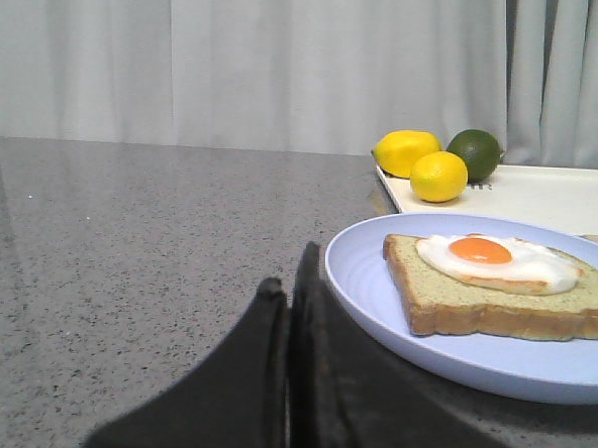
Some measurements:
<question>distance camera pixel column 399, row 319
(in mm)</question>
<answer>around 322 mm</answer>
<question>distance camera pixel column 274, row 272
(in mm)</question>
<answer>around 382 mm</answer>
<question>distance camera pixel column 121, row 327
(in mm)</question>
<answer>around 304 mm</answer>
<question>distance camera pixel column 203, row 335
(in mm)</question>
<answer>around 300 mm</answer>
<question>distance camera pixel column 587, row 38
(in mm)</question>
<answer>around 732 mm</answer>
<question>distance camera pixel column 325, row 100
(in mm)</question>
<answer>around 763 mm</answer>
